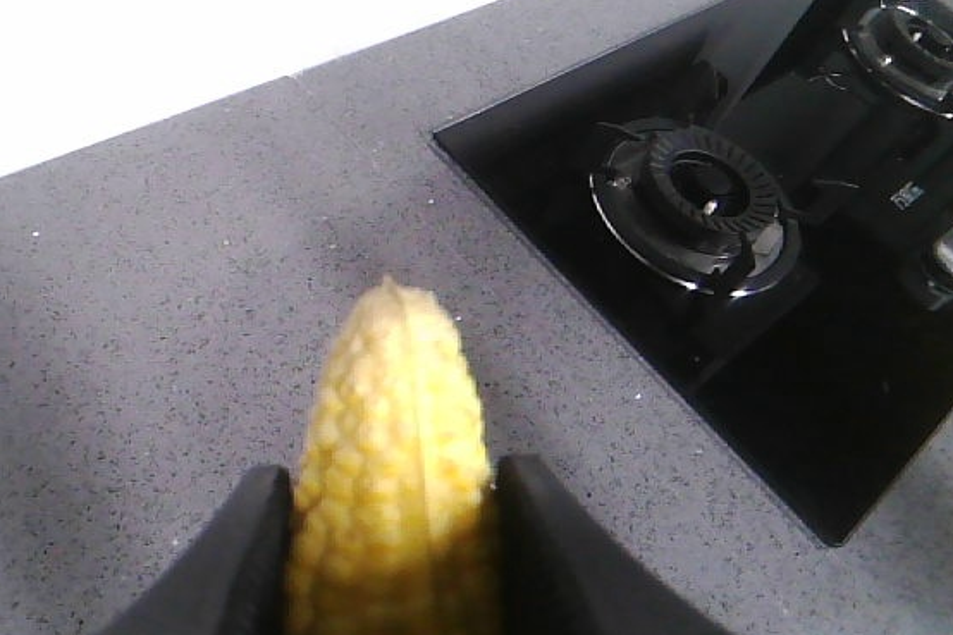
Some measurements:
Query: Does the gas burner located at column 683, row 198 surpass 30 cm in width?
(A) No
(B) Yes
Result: A
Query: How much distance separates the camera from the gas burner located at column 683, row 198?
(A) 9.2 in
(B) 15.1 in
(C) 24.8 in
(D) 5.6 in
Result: C
